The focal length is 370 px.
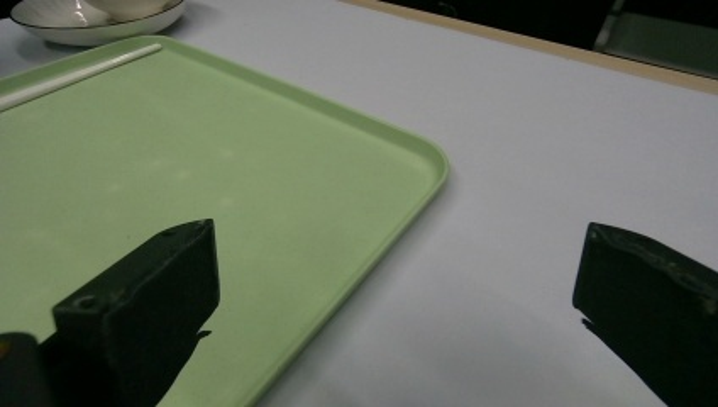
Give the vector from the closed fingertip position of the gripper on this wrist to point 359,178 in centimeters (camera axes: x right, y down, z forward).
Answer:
(-0.8, -2.3, 13.5)

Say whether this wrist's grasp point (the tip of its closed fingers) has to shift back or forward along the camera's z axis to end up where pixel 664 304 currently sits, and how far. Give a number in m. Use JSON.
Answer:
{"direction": "back", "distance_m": 0.043}

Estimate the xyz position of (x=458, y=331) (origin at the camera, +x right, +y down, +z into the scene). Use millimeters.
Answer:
(48, 62, 177)

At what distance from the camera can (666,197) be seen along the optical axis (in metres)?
0.24

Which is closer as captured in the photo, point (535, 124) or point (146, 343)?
point (146, 343)

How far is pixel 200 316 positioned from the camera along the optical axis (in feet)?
0.27

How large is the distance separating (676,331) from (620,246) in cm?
1.8

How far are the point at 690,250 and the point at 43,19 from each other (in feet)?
2.10

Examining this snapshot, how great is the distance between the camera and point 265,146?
0.891ft

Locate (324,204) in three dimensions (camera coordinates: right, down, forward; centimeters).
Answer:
(-2.1, 0.1, 23.2)

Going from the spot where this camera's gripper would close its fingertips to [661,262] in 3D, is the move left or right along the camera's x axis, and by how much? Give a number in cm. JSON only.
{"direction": "right", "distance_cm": 5.0}

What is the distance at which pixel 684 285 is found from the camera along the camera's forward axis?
65mm

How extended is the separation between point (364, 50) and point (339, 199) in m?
0.23

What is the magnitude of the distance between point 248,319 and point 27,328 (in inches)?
4.11

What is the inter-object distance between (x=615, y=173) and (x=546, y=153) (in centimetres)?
4.7

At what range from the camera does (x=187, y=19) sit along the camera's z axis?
471 mm

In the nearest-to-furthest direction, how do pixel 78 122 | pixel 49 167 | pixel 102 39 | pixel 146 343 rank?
1. pixel 146 343
2. pixel 49 167
3. pixel 78 122
4. pixel 102 39

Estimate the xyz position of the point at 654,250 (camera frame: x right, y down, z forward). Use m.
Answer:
(0.061, 0.010, 0.075)

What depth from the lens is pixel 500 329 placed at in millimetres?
178

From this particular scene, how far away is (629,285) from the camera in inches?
3.01

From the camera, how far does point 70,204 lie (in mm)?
232

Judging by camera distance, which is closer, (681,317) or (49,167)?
(681,317)

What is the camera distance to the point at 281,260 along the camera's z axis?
20.2cm

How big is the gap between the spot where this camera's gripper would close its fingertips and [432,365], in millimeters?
89

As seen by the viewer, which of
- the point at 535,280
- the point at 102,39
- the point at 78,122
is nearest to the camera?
the point at 535,280

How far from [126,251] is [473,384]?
0.19 m

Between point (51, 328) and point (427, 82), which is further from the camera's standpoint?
point (427, 82)
